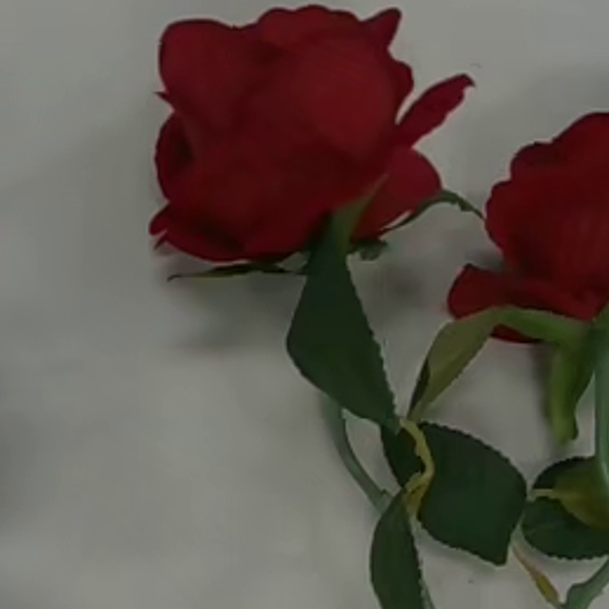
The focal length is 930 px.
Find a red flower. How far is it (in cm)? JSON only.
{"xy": [252, 142], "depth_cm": 23.1}
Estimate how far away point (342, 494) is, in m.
0.289
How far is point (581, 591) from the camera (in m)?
0.274
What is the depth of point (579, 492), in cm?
28.3
